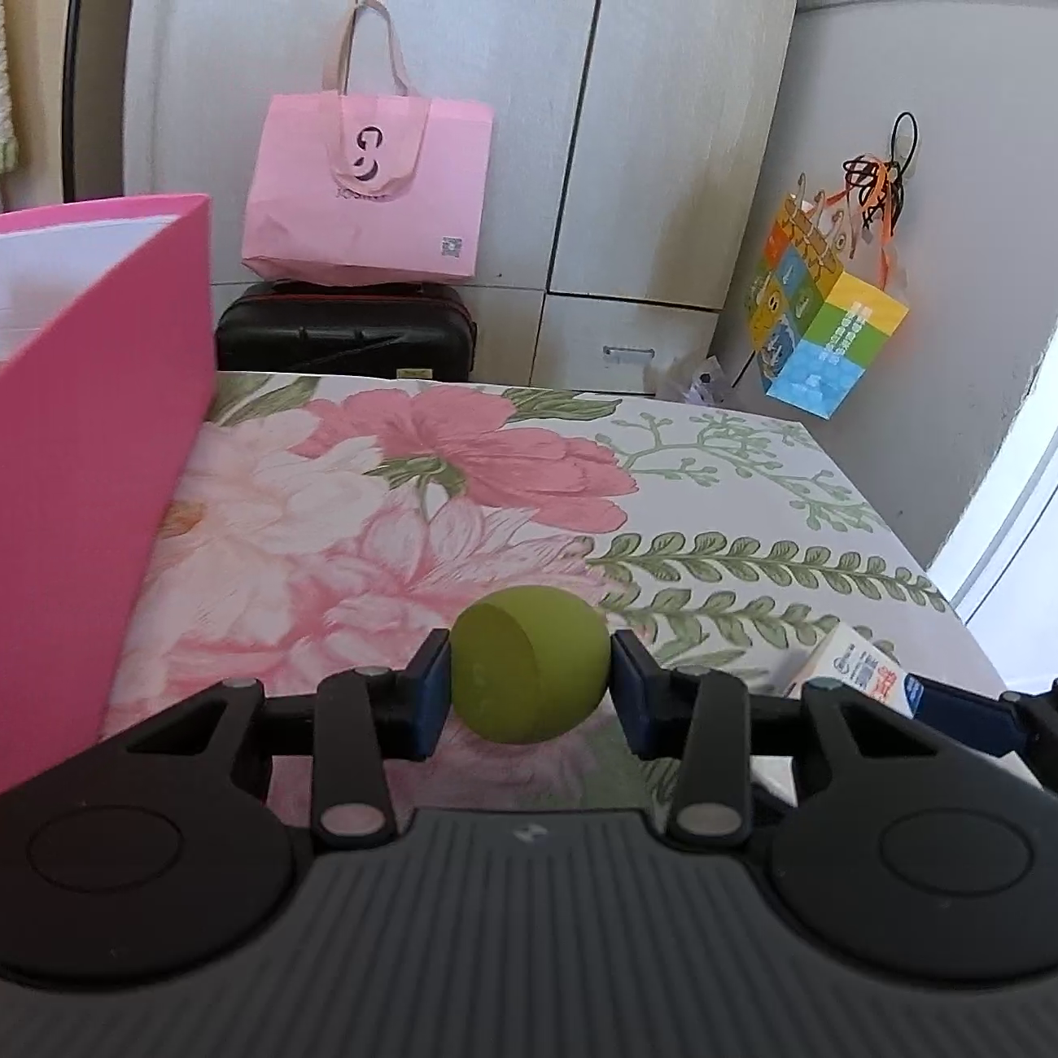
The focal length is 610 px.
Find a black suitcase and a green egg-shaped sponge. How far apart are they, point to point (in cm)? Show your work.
Black suitcase: pixel (391, 328), depth ≈ 74.2 cm
Green egg-shaped sponge: pixel (531, 652), depth ≈ 13.1 cm
Difference in the image plane ≈ 30.8 cm
Depth difference = 74.2 - 13.1 = 61.1 cm
Total distance = sqrt(difference in the image plane^2 + depth difference^2) = sqrt(30.8^2 + 61.1^2) = 68.4 cm
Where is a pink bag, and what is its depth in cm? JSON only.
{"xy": [368, 189], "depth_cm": 70.0}
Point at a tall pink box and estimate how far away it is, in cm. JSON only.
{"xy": [11, 541], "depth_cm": 10.1}
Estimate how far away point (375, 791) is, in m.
0.066
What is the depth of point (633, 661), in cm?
12.9
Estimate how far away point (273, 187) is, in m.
0.672
